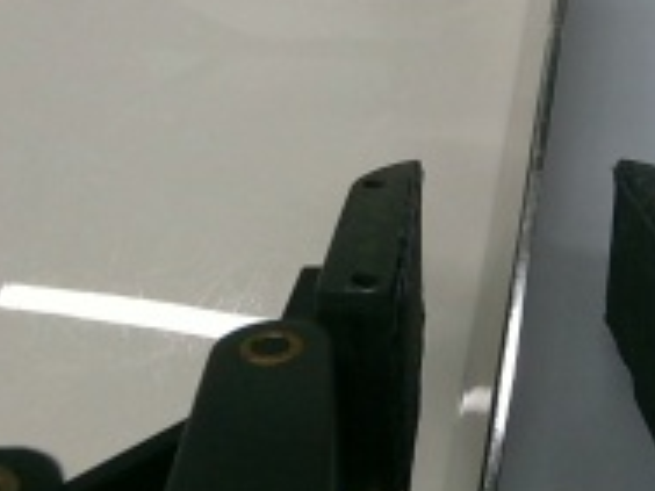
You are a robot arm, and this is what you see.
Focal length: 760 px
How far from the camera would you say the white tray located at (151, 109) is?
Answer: 15.2 cm
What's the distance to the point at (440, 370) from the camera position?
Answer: 11.6 cm
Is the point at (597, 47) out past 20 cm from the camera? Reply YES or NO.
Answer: NO
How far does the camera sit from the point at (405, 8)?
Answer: 14.3 cm
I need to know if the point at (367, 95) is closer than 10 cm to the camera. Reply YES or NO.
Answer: NO
